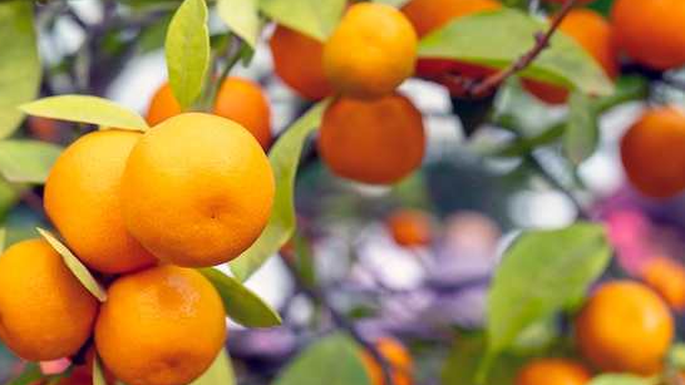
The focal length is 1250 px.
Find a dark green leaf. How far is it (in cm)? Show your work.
Location: (284, 193)
Edges: (241, 281), (323, 100)
Span in pixels = √((323 − 241)² + (281 − 100)²) = 199 px
Real span ≈ 7.5 cm
Distance from the camera = focal length × real span / span in pixels = 1250 × 7.5 / 199 = 47.1 cm
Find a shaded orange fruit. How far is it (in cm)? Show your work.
Location: (197, 189)
Edges: (143, 245), (251, 134)
Span in pixels = √((251 − 143)² + (245 − 134)²) = 155 px
Real span ≈ 5.0 cm
Distance from the camera = focal length × real span / span in pixels = 1250 × 5.0 / 155 = 40.3 cm
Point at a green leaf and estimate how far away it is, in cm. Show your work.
Location: (513, 45)
Edges: (435, 30), (611, 83)
Span in pixels = √((611 − 435)² + (83 − 30)²) = 184 px
Real span ≈ 7.8 cm
Distance from the camera = focal length × real span / span in pixels = 1250 × 7.8 / 184 = 53.0 cm
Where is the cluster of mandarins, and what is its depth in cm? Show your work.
Location: (136, 251)
Edges: (40, 359), (244, 128)
Span in pixels = √((244 − 40)² + (359 − 128)²) = 308 px
Real span ≈ 10.7 cm
Distance from the camera = focal length × real span / span in pixels = 1250 × 10.7 / 308 = 43.4 cm
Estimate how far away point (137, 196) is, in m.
0.404
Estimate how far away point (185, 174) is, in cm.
39.9
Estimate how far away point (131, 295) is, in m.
0.437
